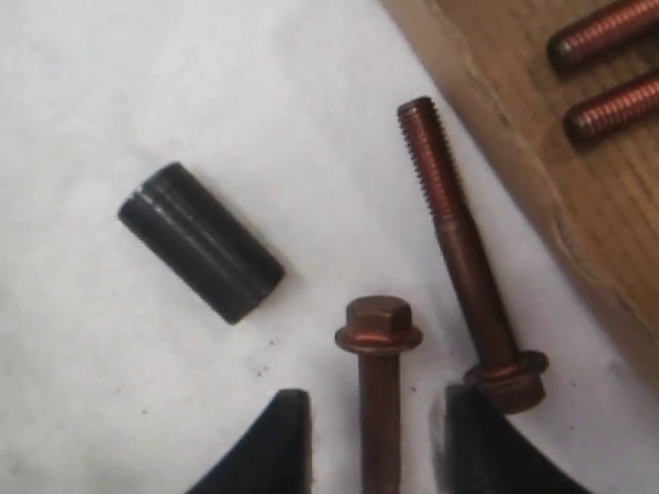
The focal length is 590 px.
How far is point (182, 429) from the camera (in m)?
0.143
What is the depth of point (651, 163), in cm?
14.4
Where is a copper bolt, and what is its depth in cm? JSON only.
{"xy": [378, 450], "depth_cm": 13.8}
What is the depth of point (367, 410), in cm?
13.7
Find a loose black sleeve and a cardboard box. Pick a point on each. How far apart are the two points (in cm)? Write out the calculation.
Loose black sleeve: at (203, 243), depth ≈ 12.5 cm
Cardboard box: at (617, 205), depth ≈ 14.5 cm
Gap in the image plane ≈ 9.5 cm
Depth gap = 14.5 - 12.5 = 2.0 cm
Total distance = √(gap in the image plane² + depth gap²) = √(9.5² + 2.0²) = 9.7 cm
